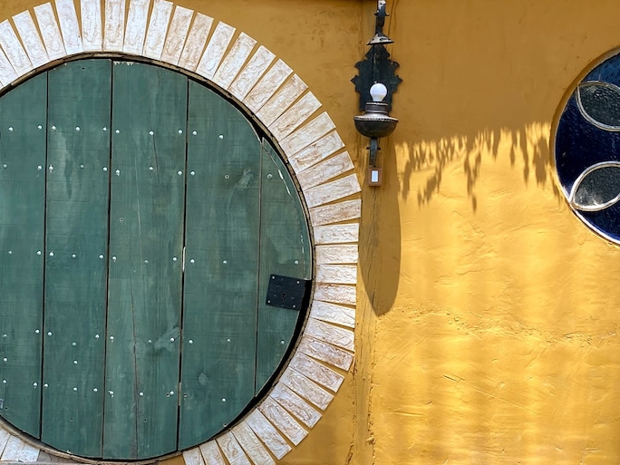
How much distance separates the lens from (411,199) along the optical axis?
4.14 metres

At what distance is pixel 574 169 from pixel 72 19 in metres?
2.45

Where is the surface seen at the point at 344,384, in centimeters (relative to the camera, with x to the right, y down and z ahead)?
(17, 73, 416)

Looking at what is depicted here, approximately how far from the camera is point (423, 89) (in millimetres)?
4131

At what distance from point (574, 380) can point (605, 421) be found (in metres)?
0.25

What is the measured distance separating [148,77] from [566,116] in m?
1.97

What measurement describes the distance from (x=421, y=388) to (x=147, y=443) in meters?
1.36

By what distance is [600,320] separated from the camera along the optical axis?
417cm

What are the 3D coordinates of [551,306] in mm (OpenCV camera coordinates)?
(1127, 352, 4161)

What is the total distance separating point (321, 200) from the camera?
4.13m

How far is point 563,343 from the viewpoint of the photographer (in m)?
4.17

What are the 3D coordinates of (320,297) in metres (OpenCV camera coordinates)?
(0.05, 0.31, 4.14)

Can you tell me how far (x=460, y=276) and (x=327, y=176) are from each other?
2.57ft

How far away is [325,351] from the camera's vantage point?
13.6 feet

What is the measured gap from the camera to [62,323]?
162 inches

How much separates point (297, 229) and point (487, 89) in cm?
109

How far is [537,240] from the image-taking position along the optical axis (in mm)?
4149

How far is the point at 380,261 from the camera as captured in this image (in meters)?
4.14
